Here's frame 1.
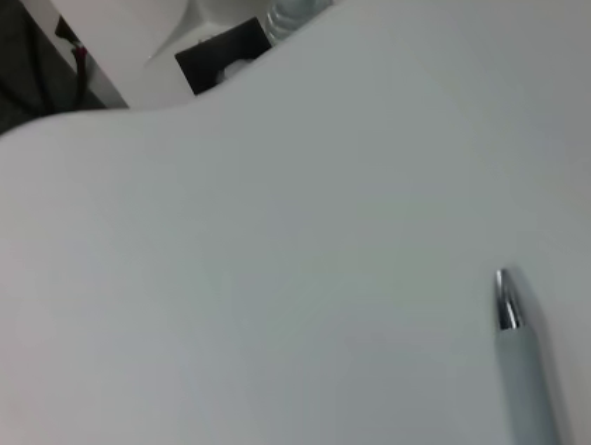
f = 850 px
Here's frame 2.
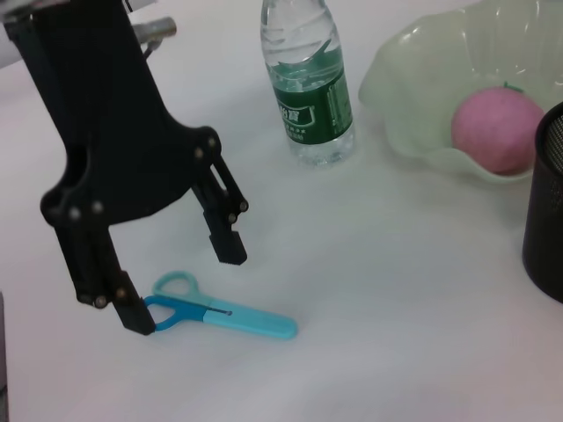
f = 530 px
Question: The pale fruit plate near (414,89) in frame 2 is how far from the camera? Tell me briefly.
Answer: Depth: 0.472 metres.

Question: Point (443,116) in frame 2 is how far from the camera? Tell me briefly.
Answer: Its depth is about 0.465 metres.

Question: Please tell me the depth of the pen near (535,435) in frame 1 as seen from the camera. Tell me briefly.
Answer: The depth is 0.213 metres.

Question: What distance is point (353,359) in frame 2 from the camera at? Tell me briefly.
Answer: Point (353,359) in frame 2 sits about 0.338 metres away.

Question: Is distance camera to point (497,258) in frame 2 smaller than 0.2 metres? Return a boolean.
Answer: false

